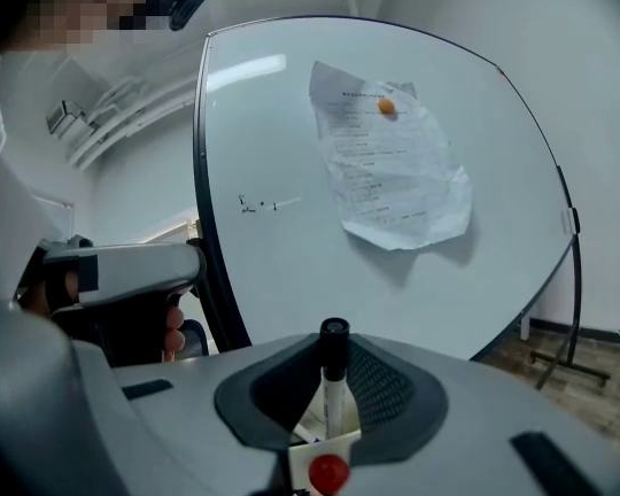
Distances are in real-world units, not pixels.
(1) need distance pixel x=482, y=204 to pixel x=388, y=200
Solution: ~20 centimeters
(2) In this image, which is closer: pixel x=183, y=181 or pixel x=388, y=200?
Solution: Pixel x=388, y=200 is closer to the camera.
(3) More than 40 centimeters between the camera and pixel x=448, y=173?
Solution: No
